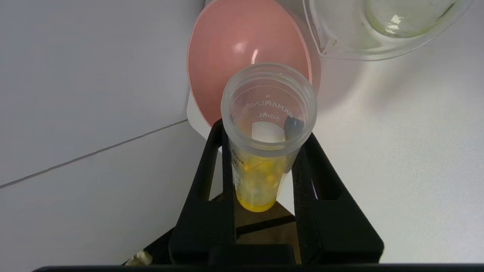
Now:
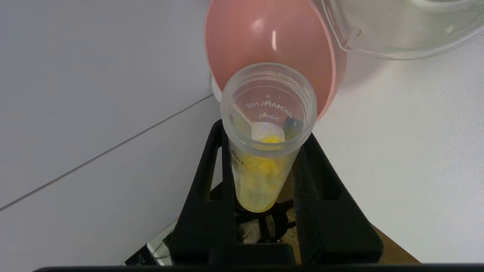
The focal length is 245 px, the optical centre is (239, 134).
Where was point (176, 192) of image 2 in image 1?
[135, 224]
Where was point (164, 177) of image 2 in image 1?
[125, 204]
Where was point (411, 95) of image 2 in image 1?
[377, 118]
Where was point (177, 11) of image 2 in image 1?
[164, 30]
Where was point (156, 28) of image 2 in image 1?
[141, 41]
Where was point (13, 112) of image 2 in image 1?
out of view
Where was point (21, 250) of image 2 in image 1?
out of view
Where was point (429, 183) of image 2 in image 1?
[396, 206]
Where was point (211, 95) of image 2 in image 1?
[185, 120]
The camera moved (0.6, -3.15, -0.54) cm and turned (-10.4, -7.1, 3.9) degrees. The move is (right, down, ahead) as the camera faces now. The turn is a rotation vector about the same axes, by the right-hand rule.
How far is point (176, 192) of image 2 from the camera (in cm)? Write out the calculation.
Same point in image 1: (135, 224)
Lens distortion: small
Without the rotation = (135, 224) rotated by (10.4, 7.1, -3.9) degrees = (178, 179)
Parallax in y = 179 - 192 = -13 px
Pixels from centre = 179 - 134 = 45 px
Depth = (focal length * move down - pixels from centre * move ahead) / parallax = (245 * (-3.15) - 45 * (-0.54)) / (-13) = (-771.75 - (-24.3)) / (-13) = -747.45 / (-13) = 57.5 cm
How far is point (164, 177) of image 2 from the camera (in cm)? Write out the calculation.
Same point in image 1: (125, 204)
Lens distortion: small
Without the rotation = (125, 204) rotated by (10.4, 7.1, -3.9) degrees = (166, 162)
Parallax in y = 162 - 177 = -15 px
Pixels from centre = 162 - 134 = 28 px
Depth = (focal length * move down - pixels from centre * move ahead) / parallax = (245 * (-3.15) - 28 * (-0.54)) / (-15) = (-771.75 - (-15.12)) / (-15) = -756.63 / (-15) = 50.4 cm
